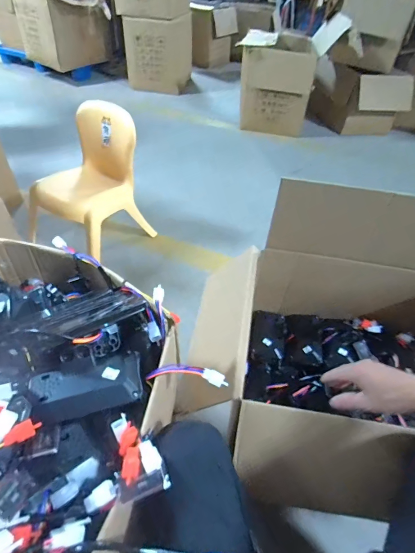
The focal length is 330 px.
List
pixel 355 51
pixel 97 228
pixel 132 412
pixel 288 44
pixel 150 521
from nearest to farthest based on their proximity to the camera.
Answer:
pixel 150 521
pixel 132 412
pixel 97 228
pixel 355 51
pixel 288 44

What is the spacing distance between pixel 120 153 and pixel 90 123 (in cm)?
15.2

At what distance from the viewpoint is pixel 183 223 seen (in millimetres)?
2167

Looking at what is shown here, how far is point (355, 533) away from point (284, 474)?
25.8 centimetres

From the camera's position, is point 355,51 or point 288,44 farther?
point 288,44

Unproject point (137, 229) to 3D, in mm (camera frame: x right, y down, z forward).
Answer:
(-291, -200, 1374)

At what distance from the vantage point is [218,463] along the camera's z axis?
0.41 metres

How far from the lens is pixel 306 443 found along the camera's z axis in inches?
24.12

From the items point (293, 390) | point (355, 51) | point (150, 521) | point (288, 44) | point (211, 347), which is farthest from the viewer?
point (288, 44)

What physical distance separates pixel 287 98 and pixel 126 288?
180.6cm

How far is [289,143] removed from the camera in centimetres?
173.8

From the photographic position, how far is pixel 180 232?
2.21 metres

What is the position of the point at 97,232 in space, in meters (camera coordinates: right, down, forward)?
(-0.381, -0.155, 1.142)

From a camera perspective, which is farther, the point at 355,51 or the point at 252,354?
the point at 355,51

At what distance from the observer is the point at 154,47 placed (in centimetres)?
231.0

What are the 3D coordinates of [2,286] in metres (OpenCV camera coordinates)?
(-0.365, 0.018, 0.591)

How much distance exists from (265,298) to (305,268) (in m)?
0.16

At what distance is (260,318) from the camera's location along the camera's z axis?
975 millimetres

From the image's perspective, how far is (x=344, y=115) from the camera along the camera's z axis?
202.4 cm

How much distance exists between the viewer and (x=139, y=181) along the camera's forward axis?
218.9 centimetres

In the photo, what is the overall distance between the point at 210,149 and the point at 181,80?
1.08 meters

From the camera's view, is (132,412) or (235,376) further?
(235,376)

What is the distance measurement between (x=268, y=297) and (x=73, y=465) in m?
0.79
